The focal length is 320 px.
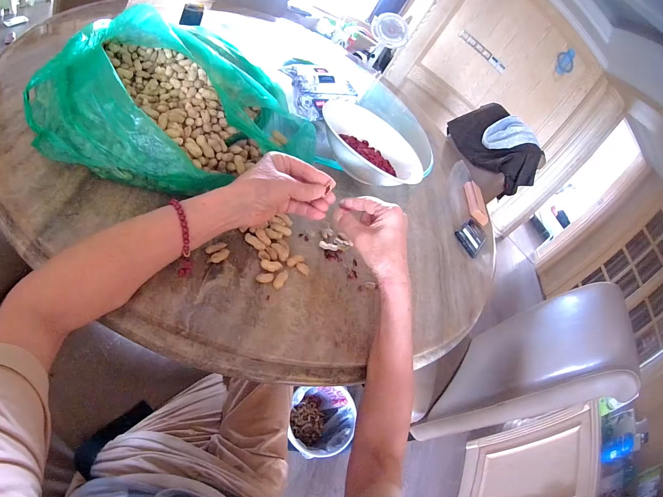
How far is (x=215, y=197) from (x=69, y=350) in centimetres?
42.3

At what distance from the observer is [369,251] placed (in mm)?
357

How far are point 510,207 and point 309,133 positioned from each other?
2.832 metres

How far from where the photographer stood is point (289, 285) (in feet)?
1.216

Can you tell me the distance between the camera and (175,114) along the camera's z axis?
33.3 centimetres

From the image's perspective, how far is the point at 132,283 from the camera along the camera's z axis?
23.8 cm

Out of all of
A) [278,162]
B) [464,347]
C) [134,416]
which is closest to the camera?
[278,162]

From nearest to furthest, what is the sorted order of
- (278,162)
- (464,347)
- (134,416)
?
(278,162) → (134,416) → (464,347)

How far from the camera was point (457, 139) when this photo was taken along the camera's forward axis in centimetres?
140.3

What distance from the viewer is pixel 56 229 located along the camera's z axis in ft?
0.781

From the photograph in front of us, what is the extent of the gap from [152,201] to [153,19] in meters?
0.285

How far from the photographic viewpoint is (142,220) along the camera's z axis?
0.242 m

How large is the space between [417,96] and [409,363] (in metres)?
2.511

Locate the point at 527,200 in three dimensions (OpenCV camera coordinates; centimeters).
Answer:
(199.6, -46.4, 270.8)

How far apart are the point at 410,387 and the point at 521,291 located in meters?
2.749

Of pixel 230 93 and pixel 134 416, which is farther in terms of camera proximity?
pixel 134 416

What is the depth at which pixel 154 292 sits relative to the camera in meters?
0.274

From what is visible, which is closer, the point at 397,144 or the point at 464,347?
the point at 397,144

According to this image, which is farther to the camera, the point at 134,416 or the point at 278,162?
the point at 134,416

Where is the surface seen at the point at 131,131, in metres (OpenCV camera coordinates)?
(-0.200, -0.125, 0.264)

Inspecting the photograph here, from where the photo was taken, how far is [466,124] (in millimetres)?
1388

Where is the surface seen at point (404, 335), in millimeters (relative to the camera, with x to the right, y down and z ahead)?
(87, 98, 350)

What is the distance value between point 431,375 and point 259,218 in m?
0.748
